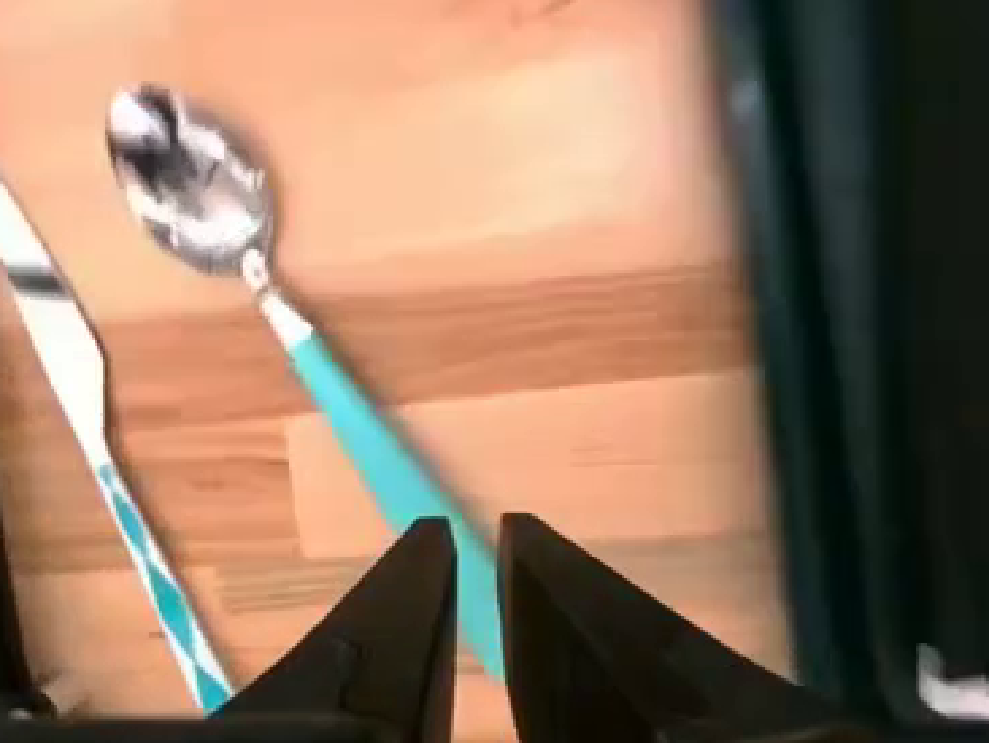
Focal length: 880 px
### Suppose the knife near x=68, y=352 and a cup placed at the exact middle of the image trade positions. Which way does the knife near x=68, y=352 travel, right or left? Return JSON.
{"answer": "right"}

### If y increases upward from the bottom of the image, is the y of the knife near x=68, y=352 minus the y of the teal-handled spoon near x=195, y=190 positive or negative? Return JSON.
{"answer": "negative"}

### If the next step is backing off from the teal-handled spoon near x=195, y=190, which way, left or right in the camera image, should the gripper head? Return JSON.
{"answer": "right"}

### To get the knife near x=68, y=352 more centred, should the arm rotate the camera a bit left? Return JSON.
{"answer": "yes"}

